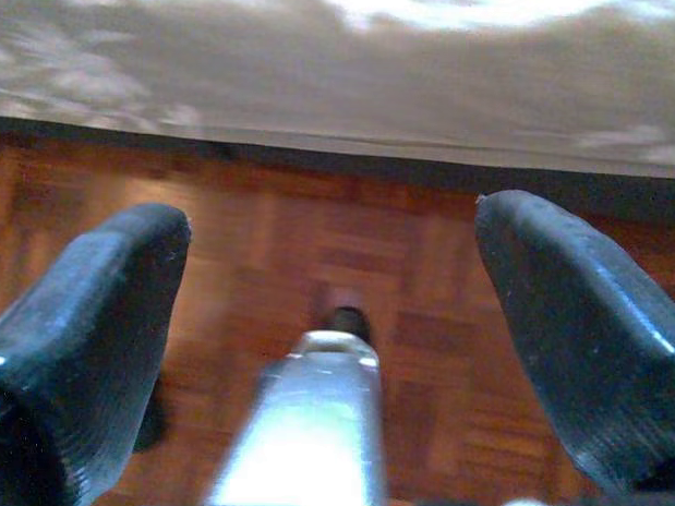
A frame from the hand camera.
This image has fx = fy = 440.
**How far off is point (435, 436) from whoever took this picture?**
69.2cm

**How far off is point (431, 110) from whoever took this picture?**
41.3cm

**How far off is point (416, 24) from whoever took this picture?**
31.2cm

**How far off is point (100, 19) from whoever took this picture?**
34.5cm

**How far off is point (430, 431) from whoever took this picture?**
69.3cm

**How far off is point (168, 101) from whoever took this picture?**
46.2cm

